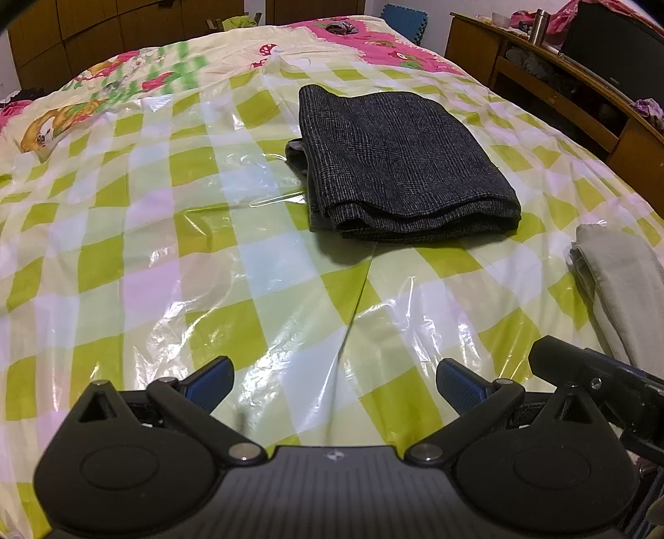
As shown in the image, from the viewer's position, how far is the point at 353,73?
0.501 metres

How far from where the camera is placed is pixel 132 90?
0.495m

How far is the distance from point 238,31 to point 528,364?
1.091 m

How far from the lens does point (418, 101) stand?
0.324m

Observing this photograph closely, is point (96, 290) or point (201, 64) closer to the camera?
point (96, 290)

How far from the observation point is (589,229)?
261mm

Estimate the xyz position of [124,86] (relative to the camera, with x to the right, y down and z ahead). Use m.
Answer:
(-0.532, -0.505, 0.517)

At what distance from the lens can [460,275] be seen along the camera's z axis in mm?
253

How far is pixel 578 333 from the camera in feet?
0.723

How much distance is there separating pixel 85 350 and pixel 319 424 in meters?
0.194

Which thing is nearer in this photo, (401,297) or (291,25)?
(401,297)

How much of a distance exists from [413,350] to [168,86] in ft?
1.997

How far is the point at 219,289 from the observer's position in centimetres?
23.5

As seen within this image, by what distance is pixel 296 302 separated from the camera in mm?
235

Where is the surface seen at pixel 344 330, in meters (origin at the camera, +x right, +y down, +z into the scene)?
(0.008, 0.033, 0.224)

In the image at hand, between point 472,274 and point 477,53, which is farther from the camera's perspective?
point 477,53

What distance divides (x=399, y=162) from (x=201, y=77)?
0.454 meters
